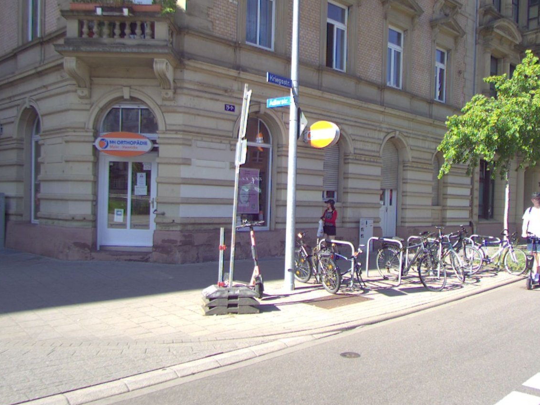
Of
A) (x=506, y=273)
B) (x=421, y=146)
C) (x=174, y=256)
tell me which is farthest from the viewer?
(x=421, y=146)

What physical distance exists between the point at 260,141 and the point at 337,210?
3.64 m

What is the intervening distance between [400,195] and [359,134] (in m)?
3.26

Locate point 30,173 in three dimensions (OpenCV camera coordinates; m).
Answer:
(-6.71, -0.77, 13.33)

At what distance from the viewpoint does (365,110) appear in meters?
15.1

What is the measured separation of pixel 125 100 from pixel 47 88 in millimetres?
2213

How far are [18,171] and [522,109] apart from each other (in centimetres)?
1491

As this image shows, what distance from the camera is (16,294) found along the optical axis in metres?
7.39

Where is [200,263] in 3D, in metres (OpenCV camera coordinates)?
(-1.57, 1.33, 10.85)

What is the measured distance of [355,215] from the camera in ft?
49.1

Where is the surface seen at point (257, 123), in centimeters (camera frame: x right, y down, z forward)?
(-39, -239, 1489)

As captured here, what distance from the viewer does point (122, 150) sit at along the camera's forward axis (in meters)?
10.9

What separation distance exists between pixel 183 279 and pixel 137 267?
1602 mm

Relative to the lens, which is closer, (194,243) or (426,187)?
(194,243)

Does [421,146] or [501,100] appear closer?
[501,100]

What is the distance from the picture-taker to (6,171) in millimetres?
13577

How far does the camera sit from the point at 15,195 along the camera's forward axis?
13070 mm

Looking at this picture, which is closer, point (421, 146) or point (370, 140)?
point (370, 140)

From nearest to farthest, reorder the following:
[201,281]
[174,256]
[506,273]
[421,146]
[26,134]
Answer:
[201,281] → [174,256] → [506,273] → [26,134] → [421,146]

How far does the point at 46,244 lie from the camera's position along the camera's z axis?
1155 centimetres

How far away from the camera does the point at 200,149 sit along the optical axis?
1133cm

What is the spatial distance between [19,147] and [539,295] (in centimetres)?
1308

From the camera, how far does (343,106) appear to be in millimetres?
14482
